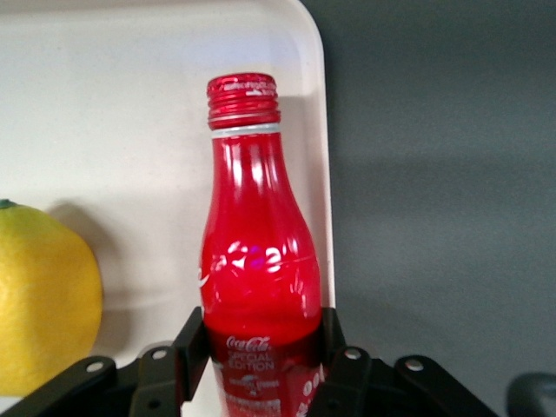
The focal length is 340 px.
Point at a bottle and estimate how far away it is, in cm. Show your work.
Location: (258, 261)
Edge pixels: (201, 249), (312, 242)
Span in the image = sqrt((312 - 201)**2 + (249 - 242)**2) = 111 px
Physical span ~ 4.4 cm
Depth = focal length * physical span / span in the image = 340 * 4.4 / 111 = 13.5 cm
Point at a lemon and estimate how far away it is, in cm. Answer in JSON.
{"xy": [43, 300], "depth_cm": 13.5}
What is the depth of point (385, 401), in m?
0.095
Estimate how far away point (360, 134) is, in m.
0.169
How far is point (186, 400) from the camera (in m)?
0.115
